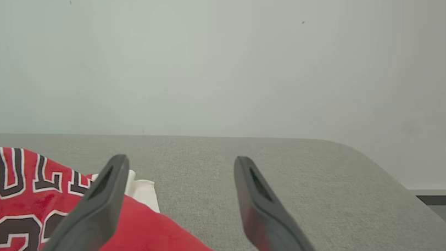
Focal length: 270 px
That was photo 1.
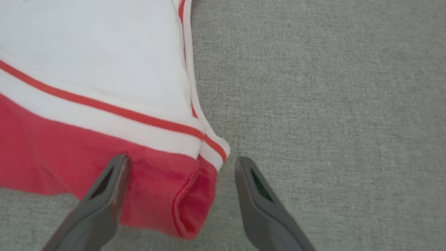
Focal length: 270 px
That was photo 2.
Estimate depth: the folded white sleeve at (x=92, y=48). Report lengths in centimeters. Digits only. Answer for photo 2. 12.1
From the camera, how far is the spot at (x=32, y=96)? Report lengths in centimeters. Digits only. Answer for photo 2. 10.9
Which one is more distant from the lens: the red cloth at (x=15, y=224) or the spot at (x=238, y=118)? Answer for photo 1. spot at (x=238, y=118)
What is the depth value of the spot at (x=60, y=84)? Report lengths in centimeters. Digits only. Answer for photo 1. 67.2
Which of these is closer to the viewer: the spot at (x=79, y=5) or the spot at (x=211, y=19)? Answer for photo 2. spot at (x=79, y=5)
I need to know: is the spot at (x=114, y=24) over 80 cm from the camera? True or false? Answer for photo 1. false
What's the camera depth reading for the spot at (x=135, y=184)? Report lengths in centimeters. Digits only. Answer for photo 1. 32.0
